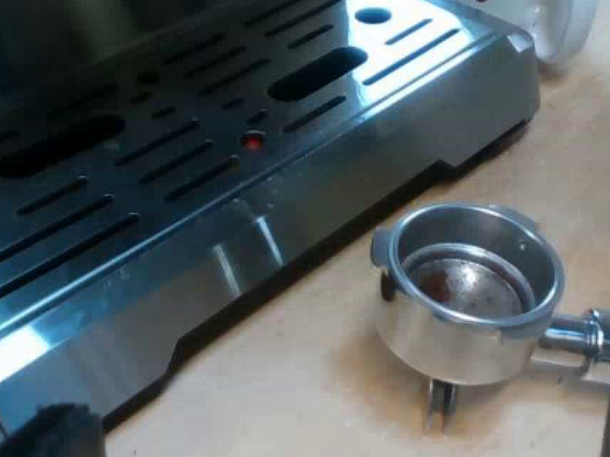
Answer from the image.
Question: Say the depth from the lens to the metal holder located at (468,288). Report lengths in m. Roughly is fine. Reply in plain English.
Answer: The range from the camera to the metal holder located at (468,288) is 0.30 m.

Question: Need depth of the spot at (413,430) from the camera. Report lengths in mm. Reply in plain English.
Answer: The distance between the lens and the spot at (413,430) is 309 mm.

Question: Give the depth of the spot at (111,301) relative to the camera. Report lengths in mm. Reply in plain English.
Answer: The distance from the camera to the spot at (111,301) is 289 mm.

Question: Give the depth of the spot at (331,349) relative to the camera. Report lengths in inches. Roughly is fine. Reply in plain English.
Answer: In this image, the depth of the spot at (331,349) is roughly 13 in.

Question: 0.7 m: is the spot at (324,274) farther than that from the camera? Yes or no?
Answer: no

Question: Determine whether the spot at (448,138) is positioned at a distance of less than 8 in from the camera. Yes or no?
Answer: no

